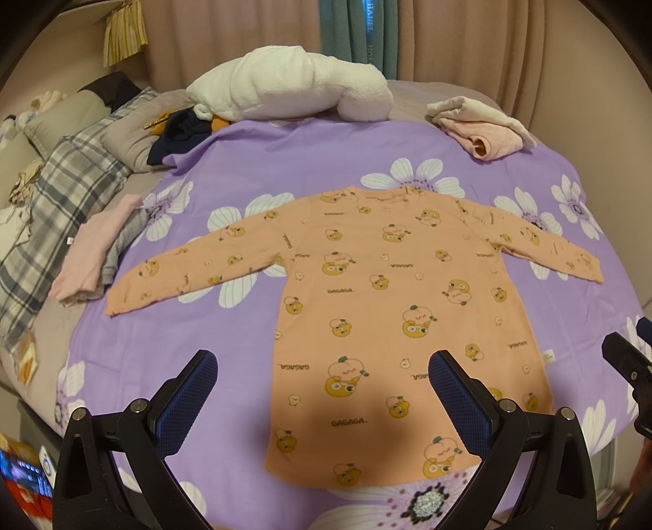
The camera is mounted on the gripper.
Q: Depth order question: does the spot at (361, 409) come after the spot at (130, 187) going away from the camera? Answer yes or no.
A: No
Q: Compute the depth of the spot at (218, 454) in camera coordinates. Report lengths in inches. Digits only.
A: 8.2
Q: Do you think the spot at (262, 461) or the spot at (164, 374) is closer to the camera?
A: spot at (262, 461)
Q: Let me check the distance from the spot at (245, 197) to the spot at (361, 409). Report lengths in inches. Digits only.
A: 17.3
Q: Does the spot at (275, 328) or the spot at (245, 197) sit farther from the camera?
A: spot at (245, 197)
Q: Let me check the distance from the spot at (275, 328) to the spot at (164, 374). Report lengths in inches. Digits only.
A: 6.6
